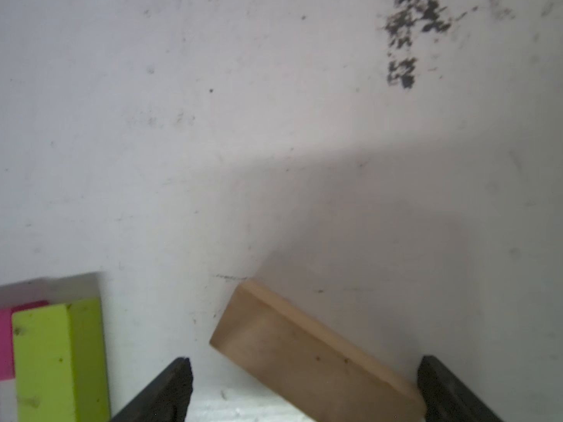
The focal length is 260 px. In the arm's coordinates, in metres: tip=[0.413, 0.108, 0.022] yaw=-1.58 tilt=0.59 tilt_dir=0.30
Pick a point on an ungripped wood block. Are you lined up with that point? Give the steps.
Ungripped wood block: at (317, 371)
Where the gripper would land: (305, 371)
Error right in the image ≈ 0.005 m
Error up in the image ≈ 0.002 m
Image right, in the arm's axes = (cos(yaw), sin(yaw)) = (cos(-1.58), sin(-1.58)) = (-0.009, -1.000)
Image up, in the arm's axes = (-sin(yaw), cos(yaw)) = (1.000, -0.009)
Move = error right × image right + error up × image up = 0.005 × (-0.009, -1.000) + 0.002 × (1.000, -0.009) = (0.002, -0.005) m
Goal = tip + move = (0.413, 0.108) + (0.002, -0.005) = (0.415, 0.103) m
Distance to move = √(0.002² + (-0.005)²) = 0.005 m
Lined up (within 0.02 m)? 0.005 < 0.02, so yes
